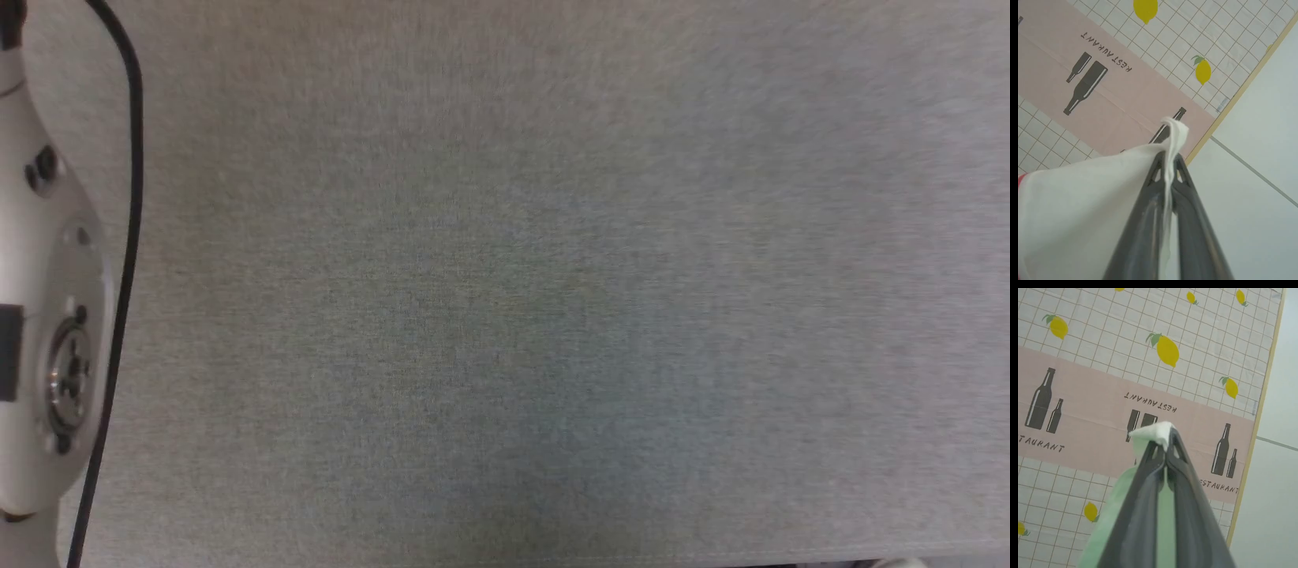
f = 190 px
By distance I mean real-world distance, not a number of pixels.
The direct distance between the point at (1296, 188) and the point at (1045, 77) works out to 106.1 cm.
The depth of the point at (1296, 188) is 83.7 cm.
The estimated depth of the point at (1027, 163) from the camera is 56.2 cm.
Measured from the camera, the point at (1045, 77) is 54.7 cm away.
